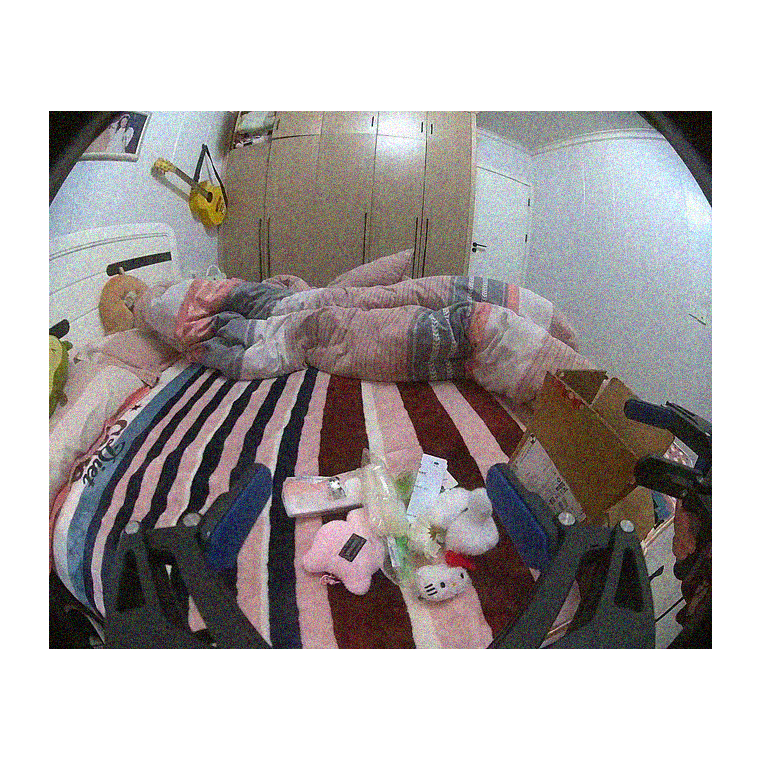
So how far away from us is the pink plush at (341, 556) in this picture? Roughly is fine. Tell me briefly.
Close to 210 millimetres.
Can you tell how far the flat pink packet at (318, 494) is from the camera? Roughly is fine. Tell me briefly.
Its depth is about 281 millimetres.
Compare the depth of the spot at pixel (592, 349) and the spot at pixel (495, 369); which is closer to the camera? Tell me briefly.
The spot at pixel (495, 369) is in front.
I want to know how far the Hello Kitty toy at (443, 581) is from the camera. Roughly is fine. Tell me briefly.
That's 189 millimetres.
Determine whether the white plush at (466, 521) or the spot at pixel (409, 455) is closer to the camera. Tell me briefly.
Closer: the white plush at (466, 521)
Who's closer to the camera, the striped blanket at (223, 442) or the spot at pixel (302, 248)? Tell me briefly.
Going with the striped blanket at (223, 442).
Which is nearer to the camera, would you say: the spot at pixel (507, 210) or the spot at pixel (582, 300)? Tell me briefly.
I'd say the spot at pixel (582, 300).
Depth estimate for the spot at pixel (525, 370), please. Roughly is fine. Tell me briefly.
Close to 425 millimetres.
